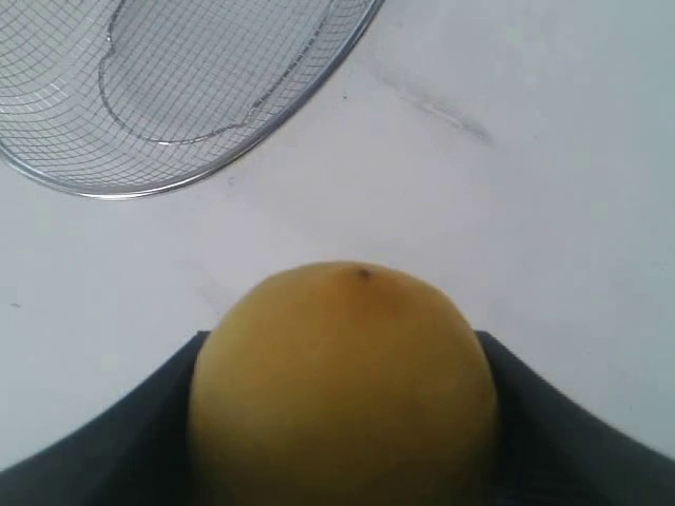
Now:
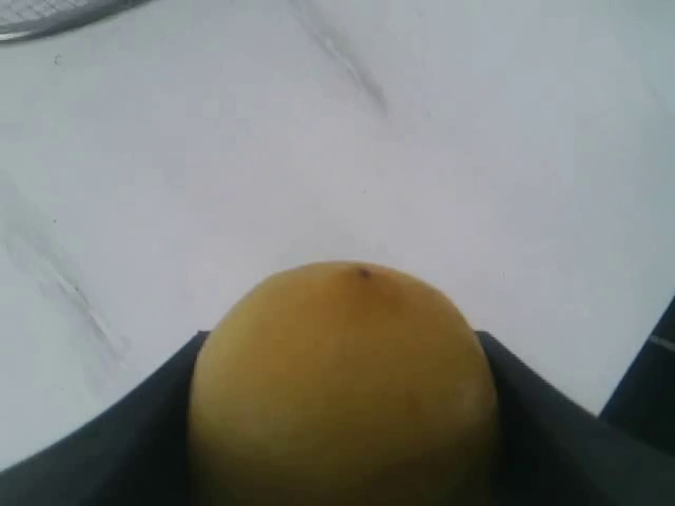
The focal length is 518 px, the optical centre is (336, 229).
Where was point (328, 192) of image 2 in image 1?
[456, 226]
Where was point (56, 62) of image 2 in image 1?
[228, 182]
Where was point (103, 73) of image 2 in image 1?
[261, 180]
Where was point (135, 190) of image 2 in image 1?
[300, 262]
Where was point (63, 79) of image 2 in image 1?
[235, 192]
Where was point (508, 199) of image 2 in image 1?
[642, 190]
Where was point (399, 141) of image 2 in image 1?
[512, 166]
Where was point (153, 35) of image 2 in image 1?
[289, 141]
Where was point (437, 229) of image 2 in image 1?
[572, 235]
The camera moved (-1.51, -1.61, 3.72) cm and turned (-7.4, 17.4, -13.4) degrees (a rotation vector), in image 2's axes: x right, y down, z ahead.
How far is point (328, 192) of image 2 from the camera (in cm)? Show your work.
In image 1: (456, 226)
Lens distortion: small
With the camera's turn undone = (456, 226) rotated by (7.4, -17.4, 13.4) degrees = (303, 169)
Shift in x = 303 - 328 = -25 px
Pixels from centre = 303 - 336 = -33 px
Depth = (focal length · move right - pixels from centre · move ahead) / shift = (518 · (-1.51) - (-33) · 3.72) / (-25) = (-782.18 - (-122.76)) / (-25) = -659.42 / (-25) = 26.4 cm
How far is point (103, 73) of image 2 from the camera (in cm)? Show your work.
In image 1: (261, 180)
Lens distortion: small
With the camera's turn undone = (261, 180) rotated by (7.4, -17.4, 13.4) degrees = (109, 65)
Shift in y = 65 - 73 = -8 px, too small to triangulate
Depth by eye ≈ 24.6 cm
